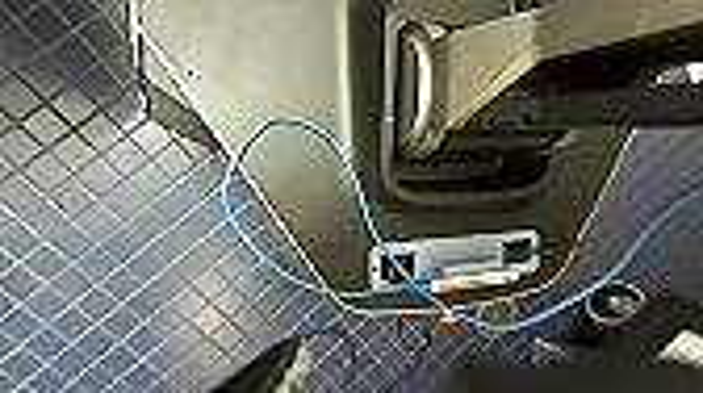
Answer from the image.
depth to the point at column 491, row 181 - 44.6 cm
depth to the point at column 48, row 144 - 60.0 cm
depth to the point at column 31, row 127 - 58.9 cm
depth to the point at column 148, row 131 - 63.7 cm
